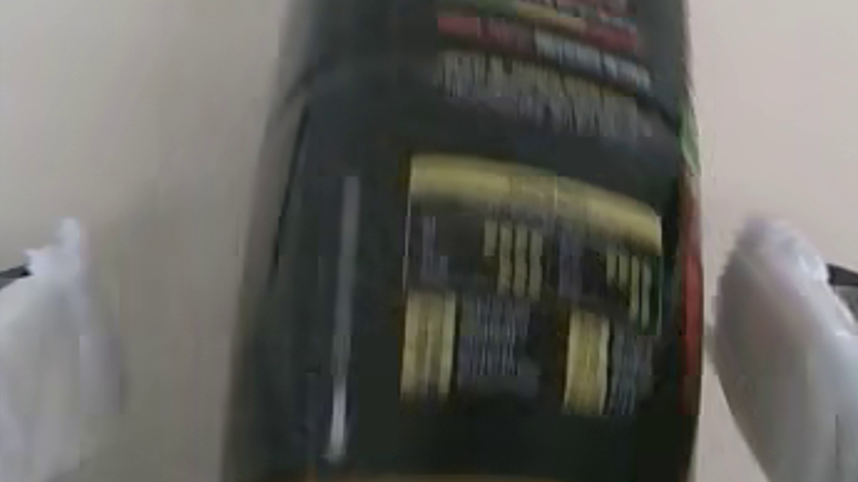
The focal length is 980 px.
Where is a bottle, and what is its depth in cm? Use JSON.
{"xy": [471, 222], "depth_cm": 10.6}
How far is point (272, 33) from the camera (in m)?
0.21
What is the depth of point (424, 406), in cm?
10.0
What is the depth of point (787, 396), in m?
0.10
